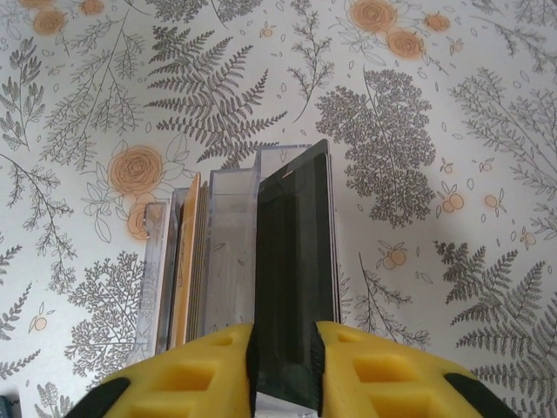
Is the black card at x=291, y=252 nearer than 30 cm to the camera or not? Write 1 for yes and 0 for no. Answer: 1
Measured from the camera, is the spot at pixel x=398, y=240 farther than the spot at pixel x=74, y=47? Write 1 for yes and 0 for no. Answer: 0
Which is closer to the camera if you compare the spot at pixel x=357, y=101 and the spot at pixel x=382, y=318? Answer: the spot at pixel x=382, y=318
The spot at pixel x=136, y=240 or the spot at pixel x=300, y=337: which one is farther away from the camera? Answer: the spot at pixel x=136, y=240
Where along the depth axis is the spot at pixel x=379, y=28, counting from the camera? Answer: 28.9 cm
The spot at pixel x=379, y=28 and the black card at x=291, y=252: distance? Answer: 24.8 cm
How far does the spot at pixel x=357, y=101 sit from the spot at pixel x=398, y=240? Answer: 11.3 cm
